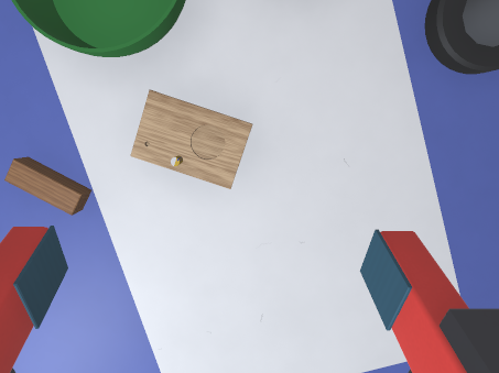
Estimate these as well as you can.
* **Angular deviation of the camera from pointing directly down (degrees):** 10
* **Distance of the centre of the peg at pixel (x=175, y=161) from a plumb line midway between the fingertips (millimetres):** 43
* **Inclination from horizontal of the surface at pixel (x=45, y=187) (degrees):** 0
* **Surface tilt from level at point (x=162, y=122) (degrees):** 0
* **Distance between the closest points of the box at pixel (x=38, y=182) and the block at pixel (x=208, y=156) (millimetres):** 62
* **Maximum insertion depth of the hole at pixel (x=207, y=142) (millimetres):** 5
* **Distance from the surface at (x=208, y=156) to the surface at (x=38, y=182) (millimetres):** 158
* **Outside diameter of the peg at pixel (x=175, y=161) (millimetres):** 7
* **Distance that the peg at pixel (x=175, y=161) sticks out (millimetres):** 18
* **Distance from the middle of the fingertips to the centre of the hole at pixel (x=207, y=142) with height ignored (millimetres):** 33
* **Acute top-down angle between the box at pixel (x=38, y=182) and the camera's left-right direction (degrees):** 29
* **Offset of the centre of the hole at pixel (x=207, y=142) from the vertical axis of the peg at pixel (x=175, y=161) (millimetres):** 28
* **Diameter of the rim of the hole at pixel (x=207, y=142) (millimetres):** 29
